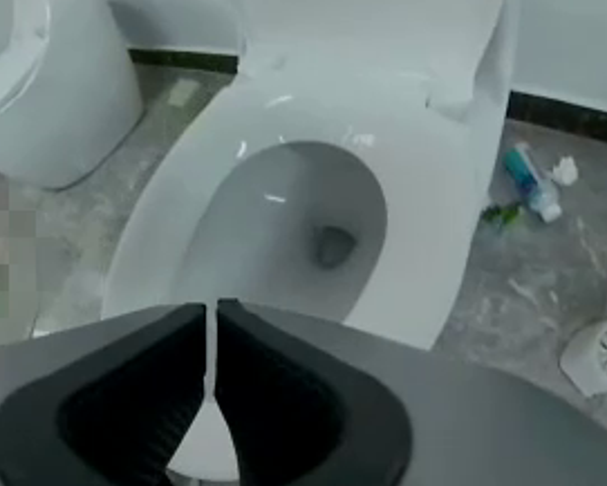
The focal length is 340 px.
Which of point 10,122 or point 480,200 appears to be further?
point 10,122

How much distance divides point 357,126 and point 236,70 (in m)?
0.85

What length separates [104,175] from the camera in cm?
97.1

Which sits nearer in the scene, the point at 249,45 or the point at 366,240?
the point at 249,45

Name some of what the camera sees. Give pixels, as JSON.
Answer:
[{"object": "broad white ring", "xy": [231, 198]}]

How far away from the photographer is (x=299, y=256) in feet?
1.90

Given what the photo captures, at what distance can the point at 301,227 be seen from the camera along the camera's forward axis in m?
0.56

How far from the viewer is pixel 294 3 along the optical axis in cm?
35.4

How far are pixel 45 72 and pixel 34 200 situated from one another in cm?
55.0

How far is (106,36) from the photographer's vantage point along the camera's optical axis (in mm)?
753

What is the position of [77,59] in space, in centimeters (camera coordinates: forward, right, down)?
(69.6, -61.9, -48.7)

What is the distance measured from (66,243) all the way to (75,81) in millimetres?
503

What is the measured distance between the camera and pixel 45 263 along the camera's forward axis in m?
0.88

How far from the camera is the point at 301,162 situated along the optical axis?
0.45m

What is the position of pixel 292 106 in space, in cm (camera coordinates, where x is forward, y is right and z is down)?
(40.8, -0.9, -17.0)

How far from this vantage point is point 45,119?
72.0 cm

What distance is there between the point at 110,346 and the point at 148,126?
1138 mm

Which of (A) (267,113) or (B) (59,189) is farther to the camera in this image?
(B) (59,189)
